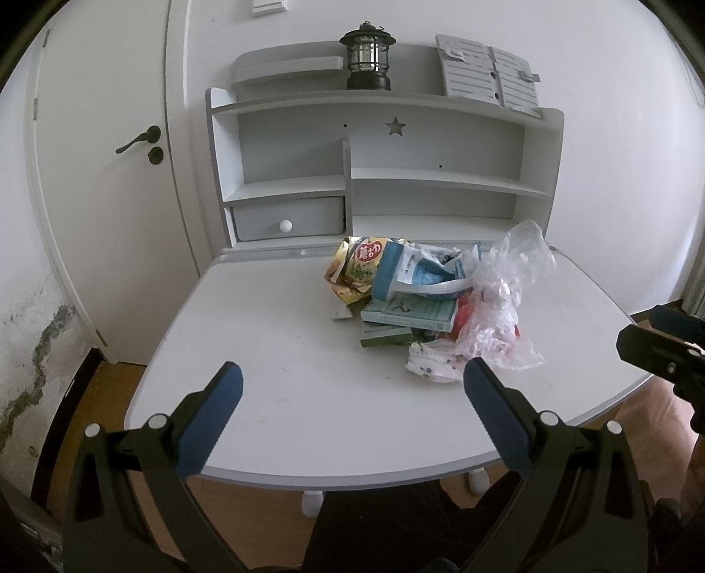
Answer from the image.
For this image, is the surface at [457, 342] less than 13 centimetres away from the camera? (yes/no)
no

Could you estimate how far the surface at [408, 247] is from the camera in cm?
25.5

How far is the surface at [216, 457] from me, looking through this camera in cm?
18.8

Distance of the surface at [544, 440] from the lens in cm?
5.6

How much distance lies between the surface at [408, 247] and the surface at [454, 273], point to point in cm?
7.5

